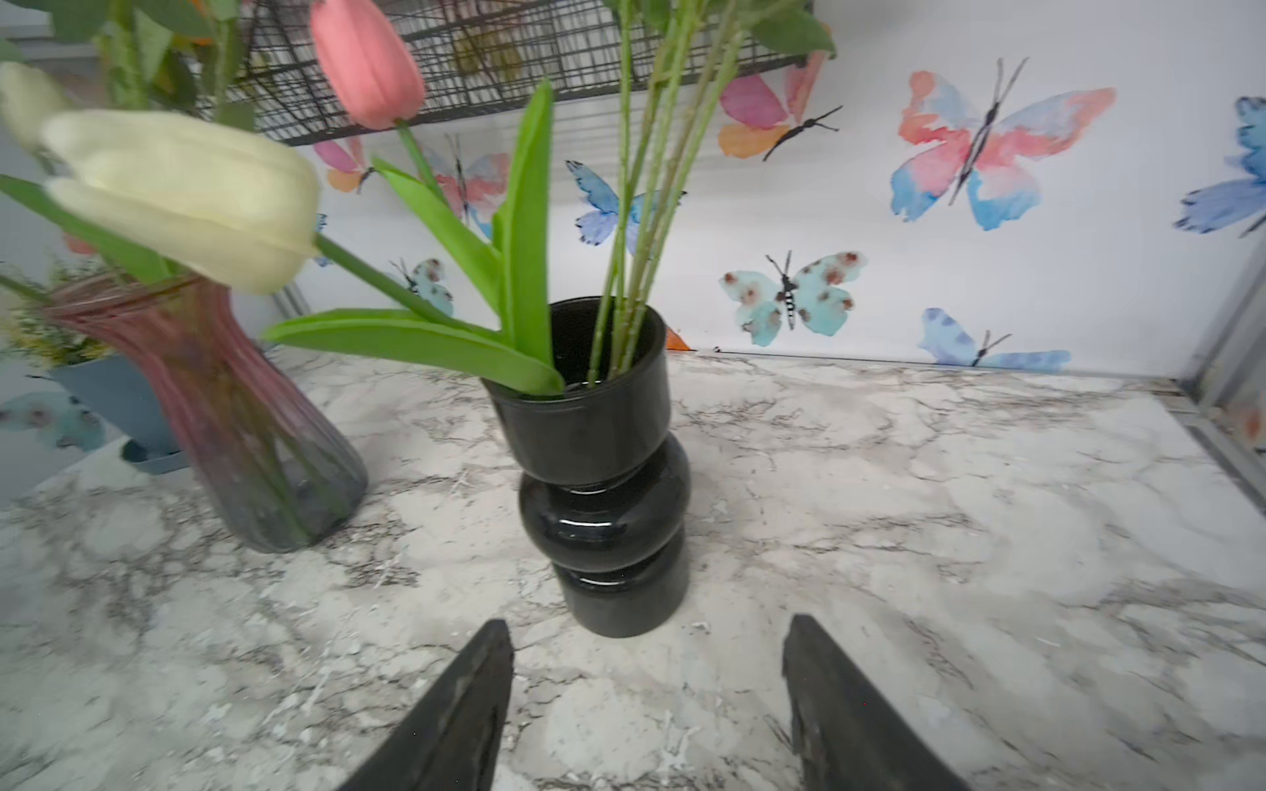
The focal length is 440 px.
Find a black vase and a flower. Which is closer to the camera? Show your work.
Black vase: pixel (608, 492), depth ~ 22.7 cm
Flower: pixel (208, 193), depth ~ 9.3 cm
Depths: 9.3 < 22.7
Closer: flower
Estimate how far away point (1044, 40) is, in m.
0.337
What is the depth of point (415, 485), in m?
0.420
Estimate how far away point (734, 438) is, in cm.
41.3
